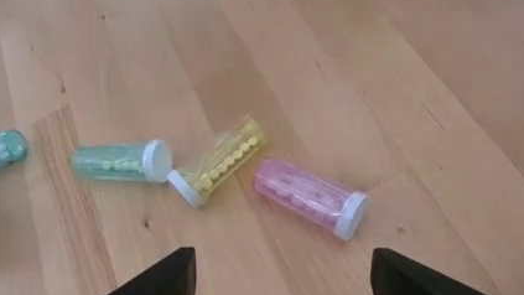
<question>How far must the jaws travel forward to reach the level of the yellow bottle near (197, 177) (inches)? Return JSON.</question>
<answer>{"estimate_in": 5.3}</answer>
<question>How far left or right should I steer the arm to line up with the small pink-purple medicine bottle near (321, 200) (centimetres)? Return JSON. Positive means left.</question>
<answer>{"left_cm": -2.6}</answer>
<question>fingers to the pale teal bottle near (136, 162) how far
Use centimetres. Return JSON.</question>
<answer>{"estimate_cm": 16.8}</answer>
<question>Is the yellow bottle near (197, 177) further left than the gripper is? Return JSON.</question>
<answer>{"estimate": true}</answer>
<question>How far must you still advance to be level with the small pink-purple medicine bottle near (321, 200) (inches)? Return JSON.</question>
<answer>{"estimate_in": 4.2}</answer>
